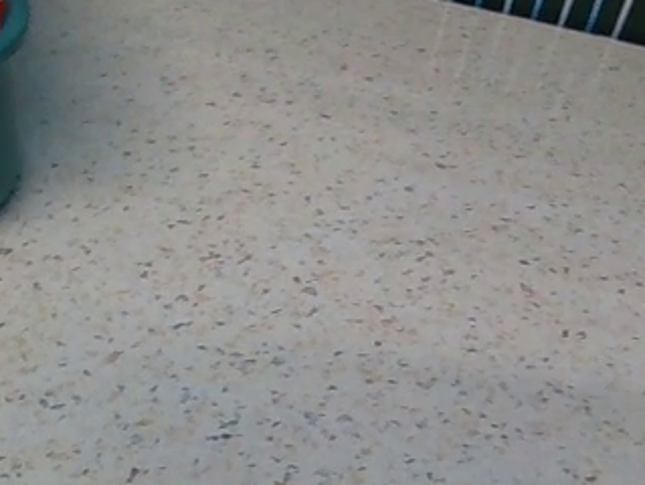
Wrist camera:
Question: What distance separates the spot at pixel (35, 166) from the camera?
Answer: 31.0 centimeters

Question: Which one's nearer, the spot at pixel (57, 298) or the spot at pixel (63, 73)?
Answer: The spot at pixel (57, 298)

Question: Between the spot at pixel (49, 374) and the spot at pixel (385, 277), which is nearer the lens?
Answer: The spot at pixel (49, 374)

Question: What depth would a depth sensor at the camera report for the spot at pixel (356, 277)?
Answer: 28.9 centimeters

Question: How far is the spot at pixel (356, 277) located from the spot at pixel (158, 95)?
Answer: 13.3 centimeters

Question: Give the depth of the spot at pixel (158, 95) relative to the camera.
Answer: 36.2 centimeters

